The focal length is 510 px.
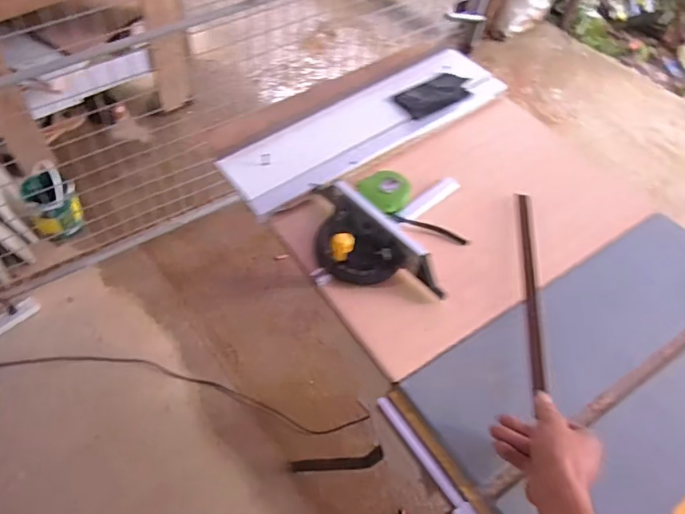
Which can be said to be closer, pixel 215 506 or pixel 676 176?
pixel 215 506

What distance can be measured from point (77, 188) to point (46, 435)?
81.0 cm

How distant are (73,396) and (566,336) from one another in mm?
1268

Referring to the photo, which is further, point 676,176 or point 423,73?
point 676,176

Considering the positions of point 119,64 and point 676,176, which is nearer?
point 119,64

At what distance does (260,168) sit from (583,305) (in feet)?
1.773

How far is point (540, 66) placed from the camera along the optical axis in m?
2.511

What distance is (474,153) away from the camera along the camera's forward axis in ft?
3.407

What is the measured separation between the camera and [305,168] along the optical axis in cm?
91.5

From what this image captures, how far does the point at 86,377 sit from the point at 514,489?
1212 mm

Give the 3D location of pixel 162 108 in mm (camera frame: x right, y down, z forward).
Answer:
(-760, -628, 2045)

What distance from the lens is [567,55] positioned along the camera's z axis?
2.575 meters

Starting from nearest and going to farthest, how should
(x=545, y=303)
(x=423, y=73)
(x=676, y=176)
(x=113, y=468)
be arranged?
(x=545, y=303) < (x=423, y=73) < (x=113, y=468) < (x=676, y=176)

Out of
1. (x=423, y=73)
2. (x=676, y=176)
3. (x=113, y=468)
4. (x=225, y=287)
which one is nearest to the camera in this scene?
(x=423, y=73)

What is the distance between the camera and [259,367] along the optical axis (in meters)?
1.642

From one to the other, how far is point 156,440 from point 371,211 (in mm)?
1028

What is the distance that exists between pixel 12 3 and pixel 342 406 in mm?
1465

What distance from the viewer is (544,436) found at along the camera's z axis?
1.985ft

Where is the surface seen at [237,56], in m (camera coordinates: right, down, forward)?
(-0.420, -0.796, 1.961)

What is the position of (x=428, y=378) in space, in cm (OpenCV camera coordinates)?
(11.2, 16.6, 73.6)

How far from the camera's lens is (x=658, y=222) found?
93.1 cm

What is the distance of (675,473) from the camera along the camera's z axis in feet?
2.381

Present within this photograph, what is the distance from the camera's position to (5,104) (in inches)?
57.37
